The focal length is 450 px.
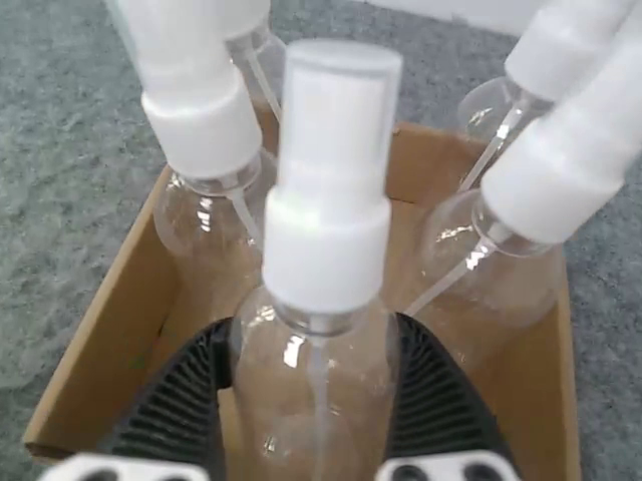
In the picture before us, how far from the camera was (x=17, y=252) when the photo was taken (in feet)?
0.881

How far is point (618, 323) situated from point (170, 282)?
256mm

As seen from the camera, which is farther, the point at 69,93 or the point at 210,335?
the point at 69,93

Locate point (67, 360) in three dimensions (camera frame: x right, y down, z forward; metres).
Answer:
(-0.096, 0.043, 0.166)

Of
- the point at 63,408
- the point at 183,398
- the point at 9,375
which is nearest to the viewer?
the point at 183,398

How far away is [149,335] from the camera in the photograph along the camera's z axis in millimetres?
228

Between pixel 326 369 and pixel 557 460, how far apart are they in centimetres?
12.1

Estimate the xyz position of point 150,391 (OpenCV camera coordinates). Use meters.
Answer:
(-0.039, 0.033, 0.099)

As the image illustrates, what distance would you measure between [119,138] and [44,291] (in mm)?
125

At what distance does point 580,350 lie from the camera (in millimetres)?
253

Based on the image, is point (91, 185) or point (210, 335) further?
point (91, 185)

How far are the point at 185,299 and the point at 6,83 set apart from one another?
0.254m

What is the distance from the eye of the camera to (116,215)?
290mm

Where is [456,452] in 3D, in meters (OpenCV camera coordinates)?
(0.024, 0.039, 0.085)

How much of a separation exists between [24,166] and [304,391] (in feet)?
0.960

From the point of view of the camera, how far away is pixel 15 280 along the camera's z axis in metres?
0.256

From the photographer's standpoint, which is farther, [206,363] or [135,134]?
[135,134]

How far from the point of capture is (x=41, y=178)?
0.303 meters

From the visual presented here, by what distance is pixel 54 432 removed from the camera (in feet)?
0.518

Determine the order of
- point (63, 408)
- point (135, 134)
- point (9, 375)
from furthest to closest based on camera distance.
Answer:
1. point (135, 134)
2. point (9, 375)
3. point (63, 408)

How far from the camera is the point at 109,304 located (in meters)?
0.185

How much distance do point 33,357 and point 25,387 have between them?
15 mm

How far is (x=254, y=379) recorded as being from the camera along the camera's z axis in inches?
4.49
